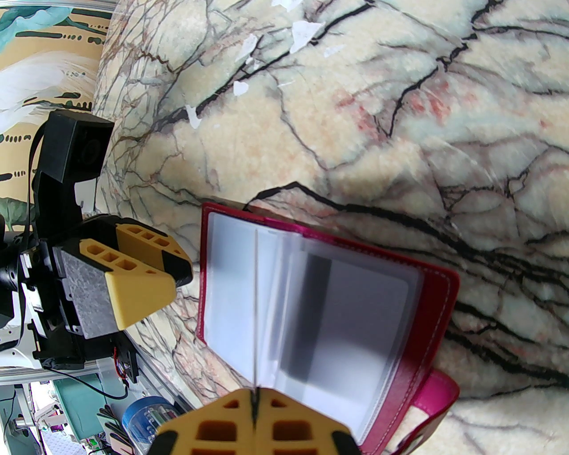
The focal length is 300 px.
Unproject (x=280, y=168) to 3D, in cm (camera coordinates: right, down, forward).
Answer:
(1.2, -3.2, 15.3)

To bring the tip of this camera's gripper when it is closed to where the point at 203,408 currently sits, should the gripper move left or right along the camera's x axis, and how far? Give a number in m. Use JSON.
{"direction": "left", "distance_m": 0.017}

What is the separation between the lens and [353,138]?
120mm

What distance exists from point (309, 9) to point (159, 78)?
192 millimetres

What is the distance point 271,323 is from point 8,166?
713mm

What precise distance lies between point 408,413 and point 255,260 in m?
0.111

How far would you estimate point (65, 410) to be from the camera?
0.617m

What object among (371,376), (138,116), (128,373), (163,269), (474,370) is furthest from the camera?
(128,373)

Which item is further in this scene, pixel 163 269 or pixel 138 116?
pixel 138 116

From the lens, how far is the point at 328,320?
12.3 centimetres

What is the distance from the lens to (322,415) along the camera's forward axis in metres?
0.066

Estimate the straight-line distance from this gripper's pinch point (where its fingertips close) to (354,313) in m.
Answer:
0.047

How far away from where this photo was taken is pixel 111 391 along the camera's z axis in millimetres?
606

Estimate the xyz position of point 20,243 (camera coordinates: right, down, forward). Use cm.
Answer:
(-18.8, 1.1, 17.8)

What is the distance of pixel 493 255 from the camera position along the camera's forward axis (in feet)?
0.256

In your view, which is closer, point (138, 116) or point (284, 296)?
point (284, 296)

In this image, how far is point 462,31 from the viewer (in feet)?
0.239

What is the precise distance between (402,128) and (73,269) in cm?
17.7

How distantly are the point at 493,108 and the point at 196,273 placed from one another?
21.2cm

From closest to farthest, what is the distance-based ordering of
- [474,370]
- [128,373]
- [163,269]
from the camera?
[474,370] < [163,269] < [128,373]

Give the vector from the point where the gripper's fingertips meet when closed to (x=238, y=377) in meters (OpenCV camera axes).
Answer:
(-0.015, 0.054, 0.100)

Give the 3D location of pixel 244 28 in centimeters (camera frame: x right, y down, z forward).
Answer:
(-0.8, -13.6, 16.6)

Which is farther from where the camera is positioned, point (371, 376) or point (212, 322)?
point (212, 322)

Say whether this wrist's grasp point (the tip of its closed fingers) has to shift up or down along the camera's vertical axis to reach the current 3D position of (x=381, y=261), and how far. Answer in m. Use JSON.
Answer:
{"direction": "up", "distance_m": 0.037}

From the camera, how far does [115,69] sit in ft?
1.344

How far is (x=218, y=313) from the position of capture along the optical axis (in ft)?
0.613

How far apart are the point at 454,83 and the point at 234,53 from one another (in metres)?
0.145
